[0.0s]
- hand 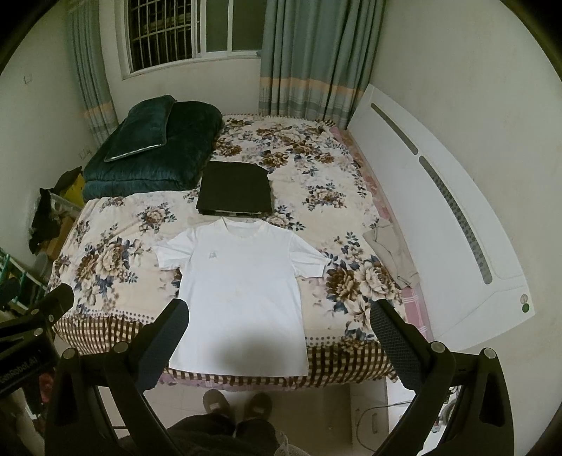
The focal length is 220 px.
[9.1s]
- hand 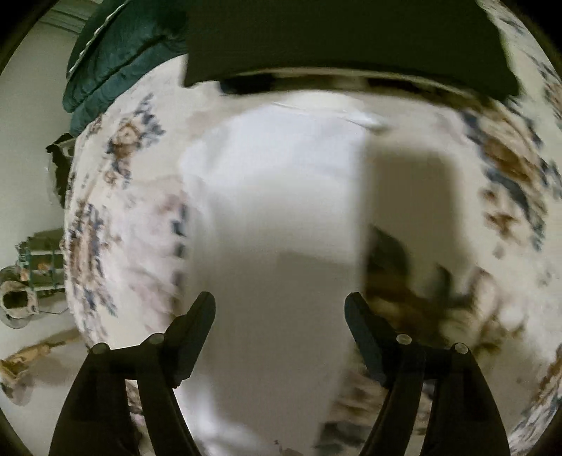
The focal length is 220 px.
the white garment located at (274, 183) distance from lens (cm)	17.3
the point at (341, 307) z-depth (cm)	15.3
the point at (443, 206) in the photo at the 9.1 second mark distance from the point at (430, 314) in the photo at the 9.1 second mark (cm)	8.5
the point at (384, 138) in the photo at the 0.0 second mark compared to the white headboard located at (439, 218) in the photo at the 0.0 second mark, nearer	white headboard located at (439, 218) in the photo at the 0.0 second mark
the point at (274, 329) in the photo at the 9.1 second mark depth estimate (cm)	17.0
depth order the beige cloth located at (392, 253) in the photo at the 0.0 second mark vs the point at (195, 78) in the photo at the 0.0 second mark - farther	point at (195, 78) in the photo at the 0.0 second mark
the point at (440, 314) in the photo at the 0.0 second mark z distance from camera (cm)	67.1
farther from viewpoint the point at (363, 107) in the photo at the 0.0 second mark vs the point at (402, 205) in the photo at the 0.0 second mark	point at (363, 107) in the photo at the 0.0 second mark
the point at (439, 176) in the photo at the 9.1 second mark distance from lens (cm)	12.9
